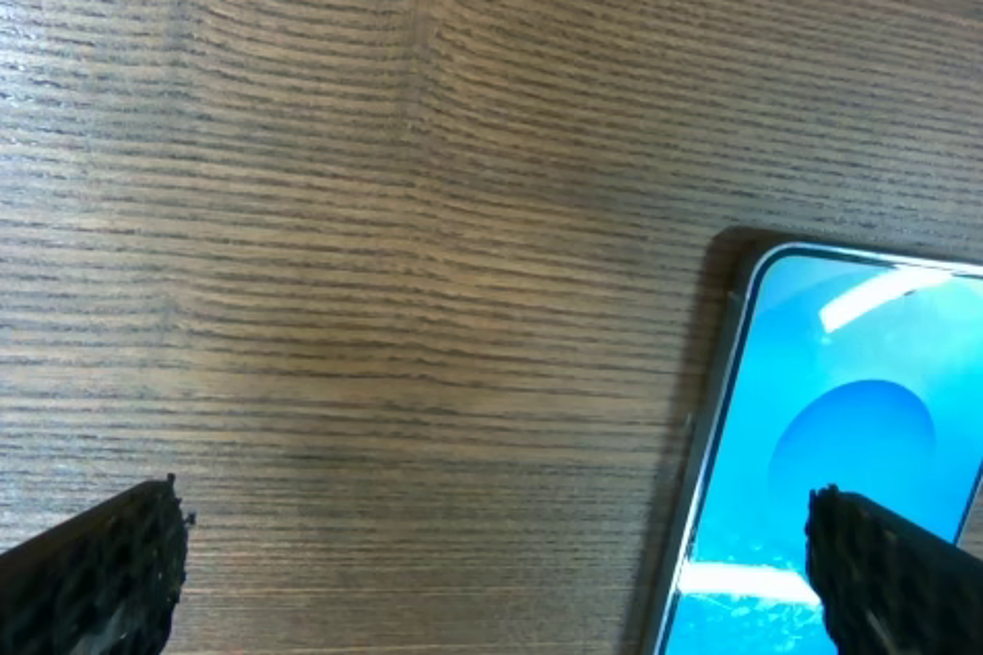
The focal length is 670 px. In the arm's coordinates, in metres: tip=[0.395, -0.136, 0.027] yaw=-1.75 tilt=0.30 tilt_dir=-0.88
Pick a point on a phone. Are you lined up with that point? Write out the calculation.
Phone: at (876, 337)
Going straight down, the gripper lands at: (467, 412)
Offset right in the image ≈ 0.084 m
Offset up in the image ≈ 0.013 m
Image right, in the arm's axes = (cos(yaw), sin(yaw)) = (cos(-1.75), sin(-1.75)) = (-0.178, -0.984)
Image up, in the arm's axes = (-sin(yaw), cos(yaw)) = (0.984, -0.178)
Move = offset right × image right + offset up × image up = 0.084 × (-0.178, -0.984) + 0.013 × (0.984, -0.178) = (-0.002, -0.085) m
Target = tip + move = (0.395, -0.136) + (-0.002, -0.085) = (0.393, -0.221) m
Distance to move = √((-0.002)² + (-0.085)²) = 0.085 m
Lined up (within 0.02 m)? 0.085 ≥ 0.02, so no
